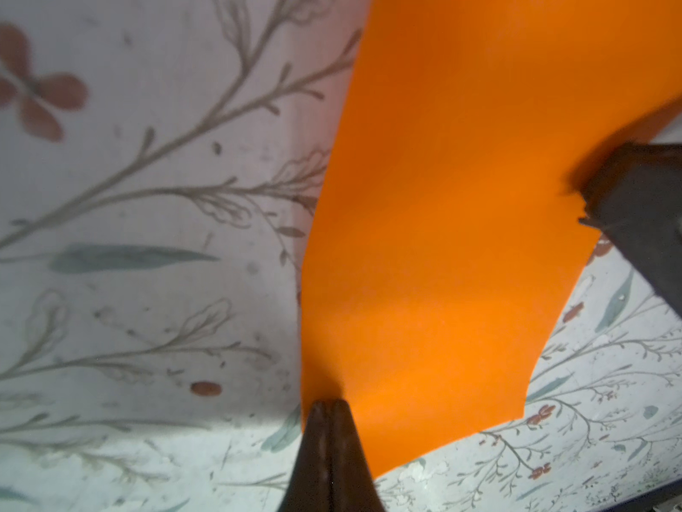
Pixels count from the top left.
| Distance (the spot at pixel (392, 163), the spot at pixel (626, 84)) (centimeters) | 6 |
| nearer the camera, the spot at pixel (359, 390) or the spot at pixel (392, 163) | spot at pixel (392, 163) |
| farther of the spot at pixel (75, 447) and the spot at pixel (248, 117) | spot at pixel (75, 447) |
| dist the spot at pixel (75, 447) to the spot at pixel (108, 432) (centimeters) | 1 |
